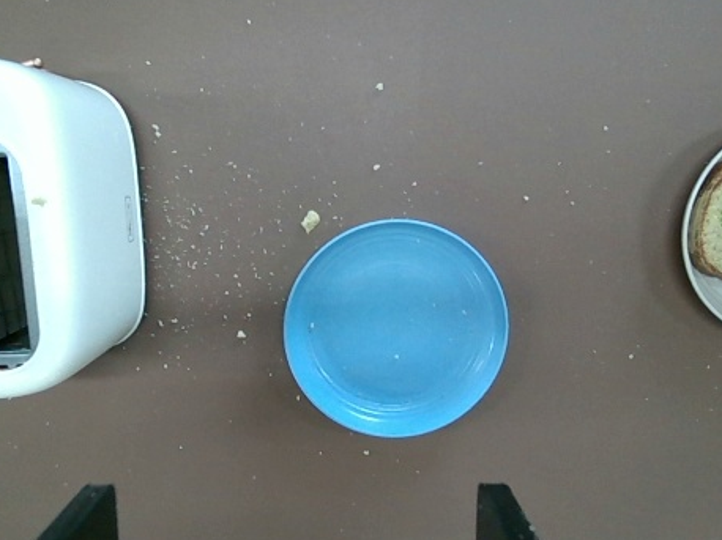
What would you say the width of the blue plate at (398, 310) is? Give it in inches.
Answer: 7.7
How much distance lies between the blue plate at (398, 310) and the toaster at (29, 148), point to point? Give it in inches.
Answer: 12.7
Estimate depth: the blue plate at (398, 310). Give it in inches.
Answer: 21.7
